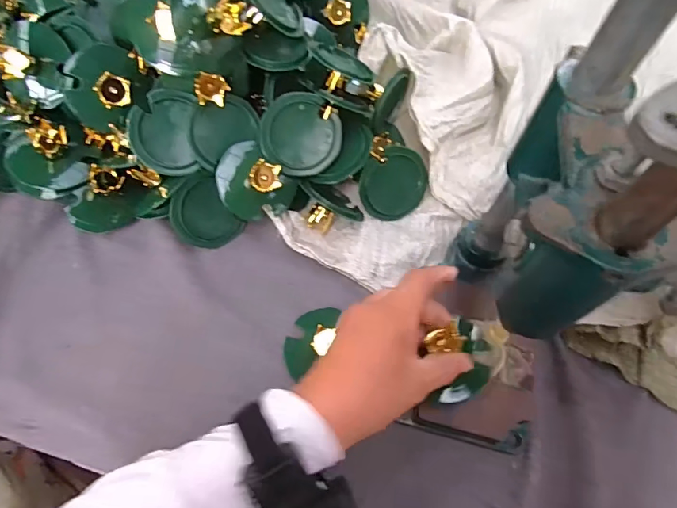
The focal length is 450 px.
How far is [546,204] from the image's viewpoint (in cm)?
20.9

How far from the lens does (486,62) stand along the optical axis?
52.4 cm

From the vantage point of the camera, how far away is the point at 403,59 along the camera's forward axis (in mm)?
476

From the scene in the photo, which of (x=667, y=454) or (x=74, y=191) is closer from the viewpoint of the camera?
(x=667, y=454)

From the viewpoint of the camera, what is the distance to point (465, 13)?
580 millimetres

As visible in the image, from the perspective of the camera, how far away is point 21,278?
417mm

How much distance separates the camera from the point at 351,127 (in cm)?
44.3

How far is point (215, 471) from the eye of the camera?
261mm

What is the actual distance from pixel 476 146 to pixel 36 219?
47.5cm

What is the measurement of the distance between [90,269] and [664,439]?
535 millimetres

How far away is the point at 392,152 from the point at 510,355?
0.734 ft

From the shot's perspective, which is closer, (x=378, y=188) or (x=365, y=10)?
(x=378, y=188)

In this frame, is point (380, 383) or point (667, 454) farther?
point (667, 454)

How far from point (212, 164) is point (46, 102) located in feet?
0.63

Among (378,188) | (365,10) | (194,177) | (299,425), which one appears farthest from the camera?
(365,10)

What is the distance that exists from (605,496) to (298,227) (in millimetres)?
350

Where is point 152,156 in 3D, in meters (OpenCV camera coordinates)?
(-0.172, -0.091, 0.412)

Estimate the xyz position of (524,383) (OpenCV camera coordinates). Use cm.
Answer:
(15.5, 10.8, 38.1)

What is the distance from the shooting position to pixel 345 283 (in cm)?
44.2

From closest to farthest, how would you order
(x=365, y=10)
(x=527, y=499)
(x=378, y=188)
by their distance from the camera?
(x=527, y=499)
(x=378, y=188)
(x=365, y=10)

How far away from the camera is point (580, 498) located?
35.9 cm

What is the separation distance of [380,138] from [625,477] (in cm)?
37.1

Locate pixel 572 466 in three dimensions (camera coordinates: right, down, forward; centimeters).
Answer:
(19.4, 17.5, 37.9)
